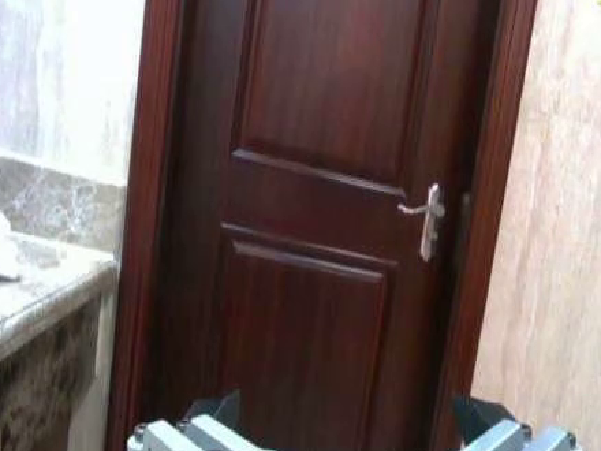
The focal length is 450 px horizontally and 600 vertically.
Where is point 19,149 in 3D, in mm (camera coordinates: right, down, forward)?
(-580, -116, 963)

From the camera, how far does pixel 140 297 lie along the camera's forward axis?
3.207 ft

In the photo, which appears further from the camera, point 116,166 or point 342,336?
point 342,336

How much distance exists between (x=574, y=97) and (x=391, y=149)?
17.23 inches

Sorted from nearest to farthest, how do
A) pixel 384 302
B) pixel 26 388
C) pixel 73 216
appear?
pixel 26 388 < pixel 73 216 < pixel 384 302

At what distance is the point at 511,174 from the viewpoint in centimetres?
103.9

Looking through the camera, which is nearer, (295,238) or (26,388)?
(26,388)

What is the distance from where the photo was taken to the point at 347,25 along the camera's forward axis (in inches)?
42.85

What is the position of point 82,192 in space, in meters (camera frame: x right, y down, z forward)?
(-0.454, -0.051, 0.962)

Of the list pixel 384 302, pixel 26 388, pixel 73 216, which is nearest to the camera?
pixel 26 388

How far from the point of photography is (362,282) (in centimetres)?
113.3

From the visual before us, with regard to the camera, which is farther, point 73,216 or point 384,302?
point 384,302

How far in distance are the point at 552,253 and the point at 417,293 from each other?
0.333 metres

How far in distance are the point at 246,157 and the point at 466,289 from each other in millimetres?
572

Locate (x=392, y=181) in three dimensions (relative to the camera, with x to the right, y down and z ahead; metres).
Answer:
(0.232, -0.083, 1.119)

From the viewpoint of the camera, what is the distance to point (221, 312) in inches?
43.72

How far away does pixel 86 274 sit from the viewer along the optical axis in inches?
32.97

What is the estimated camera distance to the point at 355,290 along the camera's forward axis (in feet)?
3.717

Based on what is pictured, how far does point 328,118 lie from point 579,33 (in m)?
0.605

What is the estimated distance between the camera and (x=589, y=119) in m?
1.041

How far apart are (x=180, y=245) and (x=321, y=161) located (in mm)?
372

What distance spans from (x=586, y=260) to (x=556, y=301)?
0.106 m

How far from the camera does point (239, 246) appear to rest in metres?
1.105
